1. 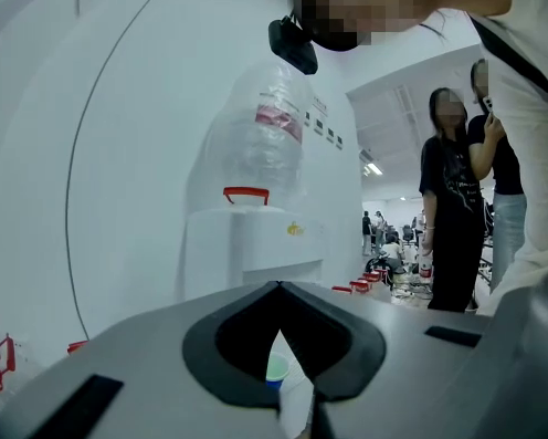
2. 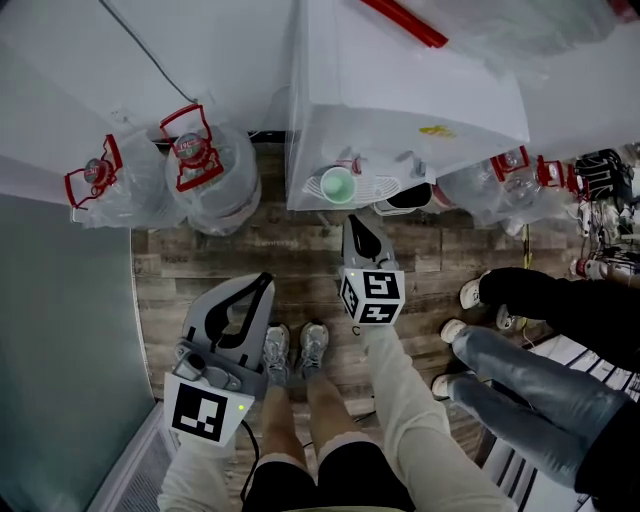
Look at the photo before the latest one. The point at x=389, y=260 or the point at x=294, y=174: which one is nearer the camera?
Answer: The point at x=294, y=174
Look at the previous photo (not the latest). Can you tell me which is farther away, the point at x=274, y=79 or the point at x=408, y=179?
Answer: The point at x=408, y=179
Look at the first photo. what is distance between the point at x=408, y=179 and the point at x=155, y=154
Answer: Approximately 6666 millimetres
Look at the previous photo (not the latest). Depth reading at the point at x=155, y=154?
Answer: Approximately 394 millimetres
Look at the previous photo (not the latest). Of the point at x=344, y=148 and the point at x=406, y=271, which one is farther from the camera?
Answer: The point at x=406, y=271
